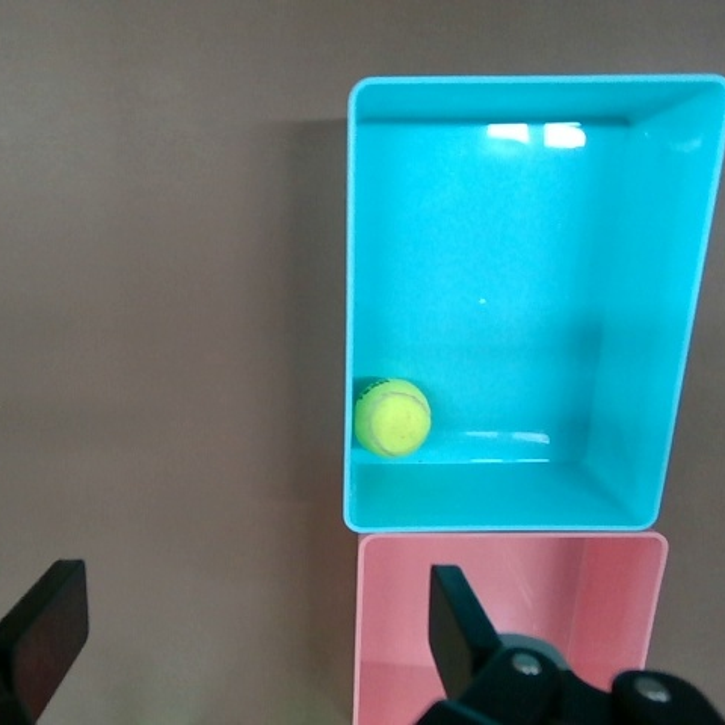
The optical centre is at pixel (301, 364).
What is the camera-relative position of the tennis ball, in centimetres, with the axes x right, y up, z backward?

7.4, -4.0, -47.3

